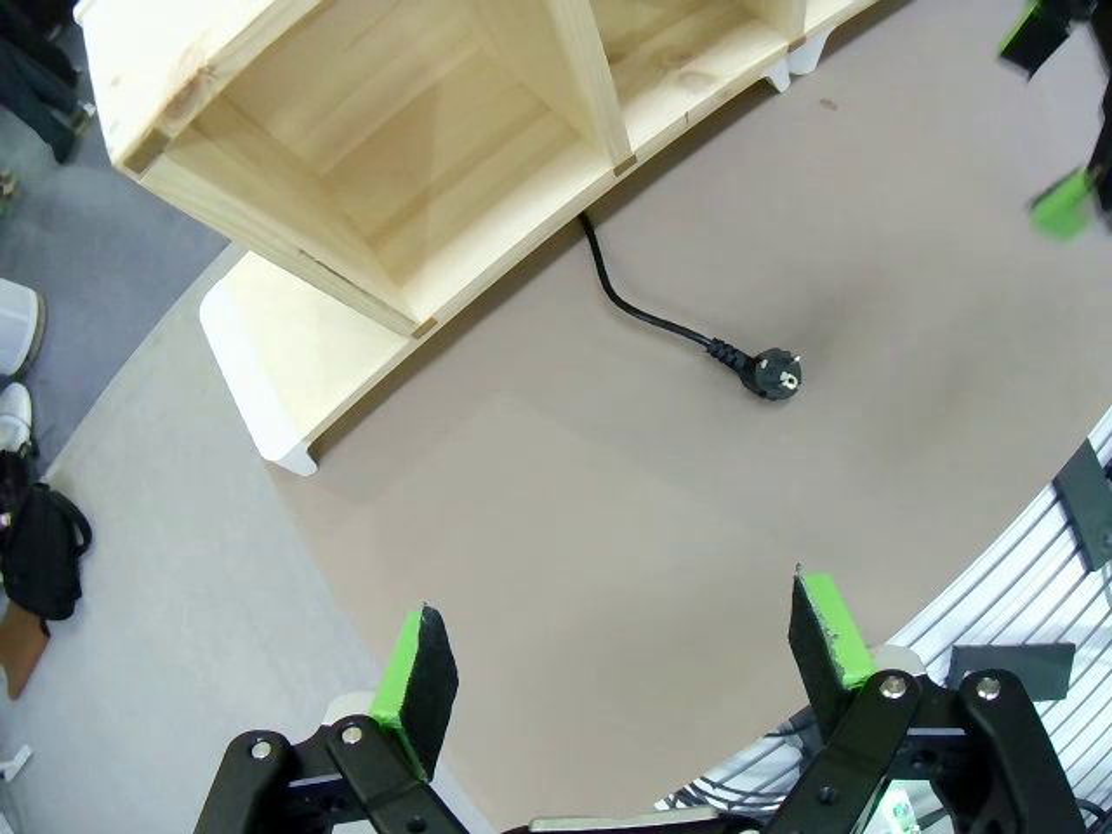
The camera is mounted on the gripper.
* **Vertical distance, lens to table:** 468 mm
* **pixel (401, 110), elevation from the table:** 73 mm
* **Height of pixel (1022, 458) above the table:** 0 mm
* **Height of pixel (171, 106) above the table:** 337 mm
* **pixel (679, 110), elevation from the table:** 71 mm
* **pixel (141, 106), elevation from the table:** 342 mm
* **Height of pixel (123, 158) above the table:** 338 mm
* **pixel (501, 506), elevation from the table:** 0 mm
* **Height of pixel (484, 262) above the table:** 73 mm
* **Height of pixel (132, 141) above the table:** 340 mm
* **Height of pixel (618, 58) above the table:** 72 mm
